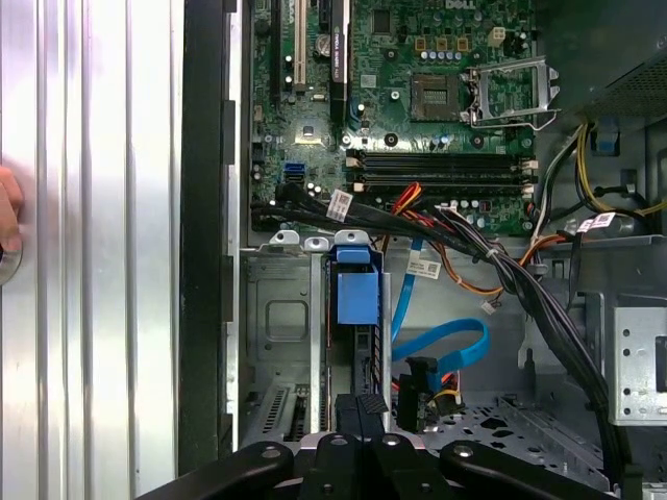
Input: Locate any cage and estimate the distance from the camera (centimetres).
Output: (276, 314), 36.4 cm
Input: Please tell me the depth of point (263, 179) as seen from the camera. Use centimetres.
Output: about 35.2 cm
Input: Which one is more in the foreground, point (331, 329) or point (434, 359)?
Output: point (434, 359)
